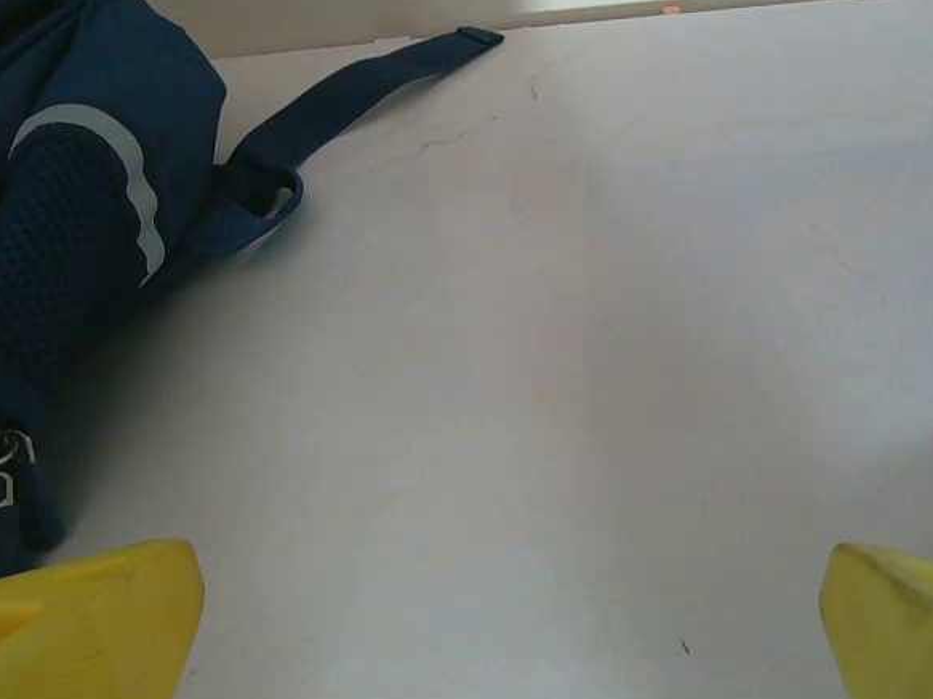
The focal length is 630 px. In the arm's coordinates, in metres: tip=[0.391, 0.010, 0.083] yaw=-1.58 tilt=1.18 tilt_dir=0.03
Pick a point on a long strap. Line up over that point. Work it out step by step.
Long strap: pixel (354, 96)
Going straight down, the gripper lands at: (535, 689)
Gap right in the image ≈ -0.083 m
Gap up in the image ≈ 0.264 m
Image right, in the arm's axes = (cos(yaw), sin(yaw)) = (cos(-1.58), sin(-1.58)) = (-0.009, -1.000)
Image up, in the arm's axes = (-sin(yaw), cos(yaw)) = (1.000, -0.009)
Move = gap right × image right + gap up × image up = -0.083 × (-0.009, -1.000) + 0.264 × (1.000, -0.009) = (0.265, 0.081) m
New position = tip + move = (0.391, 0.010) + (0.265, 0.081) = (0.656, 0.091) m
Distance to move = √(0.265² + 0.081²) = 0.277 m
Already lined up (within 0.02 m)? 0.277 ≥ 0.02, so no
